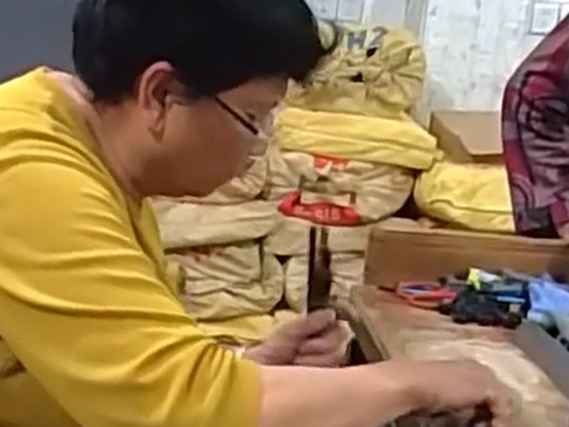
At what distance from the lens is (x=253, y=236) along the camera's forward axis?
2335 mm

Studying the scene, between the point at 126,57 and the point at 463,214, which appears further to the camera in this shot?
the point at 463,214

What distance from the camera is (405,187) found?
7.711 feet

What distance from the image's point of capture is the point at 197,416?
61.4 cm

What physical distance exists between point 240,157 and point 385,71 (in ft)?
5.118

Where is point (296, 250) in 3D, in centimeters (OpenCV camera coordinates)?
(3.1, 9.7, 235.2)

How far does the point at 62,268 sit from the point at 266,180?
5.535 ft

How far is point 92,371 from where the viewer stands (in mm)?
635

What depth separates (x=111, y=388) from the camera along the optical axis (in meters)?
0.625

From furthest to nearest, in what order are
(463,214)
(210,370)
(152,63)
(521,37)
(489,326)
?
(521,37) > (463,214) > (489,326) > (152,63) > (210,370)

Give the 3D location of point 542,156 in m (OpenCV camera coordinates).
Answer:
(0.373, -0.083, 1.331)

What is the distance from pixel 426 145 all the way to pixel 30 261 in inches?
69.36

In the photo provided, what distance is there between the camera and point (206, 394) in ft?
2.037

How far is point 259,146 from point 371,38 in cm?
154.2

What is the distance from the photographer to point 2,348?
0.729 meters

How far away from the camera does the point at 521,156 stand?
1.353 metres

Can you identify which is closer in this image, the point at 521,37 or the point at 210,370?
the point at 210,370

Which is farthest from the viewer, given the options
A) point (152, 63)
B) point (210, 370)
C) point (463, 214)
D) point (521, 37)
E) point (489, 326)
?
point (521, 37)

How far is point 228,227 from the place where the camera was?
7.659ft

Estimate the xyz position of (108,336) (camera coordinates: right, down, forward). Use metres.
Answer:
(-0.127, 0.089, 0.639)

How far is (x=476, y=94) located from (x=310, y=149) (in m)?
0.524

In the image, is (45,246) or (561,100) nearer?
(45,246)

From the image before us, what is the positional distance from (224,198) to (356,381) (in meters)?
1.646
